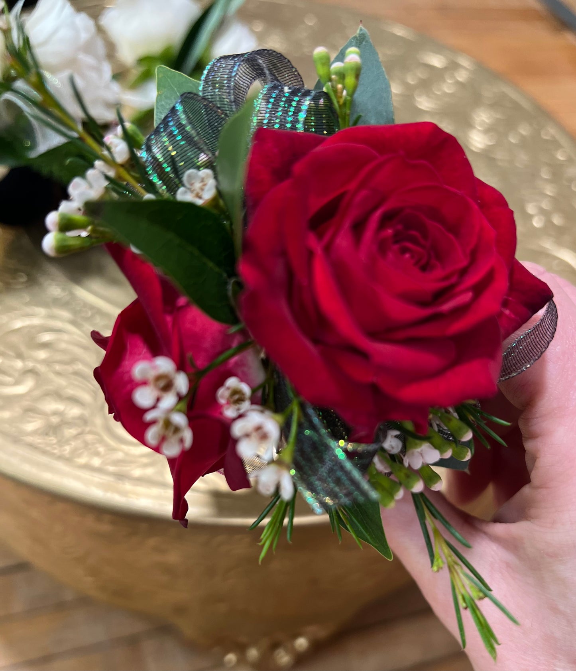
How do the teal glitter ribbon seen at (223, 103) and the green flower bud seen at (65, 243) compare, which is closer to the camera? the green flower bud
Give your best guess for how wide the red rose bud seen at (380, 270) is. 55 mm
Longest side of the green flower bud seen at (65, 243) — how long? 11 mm
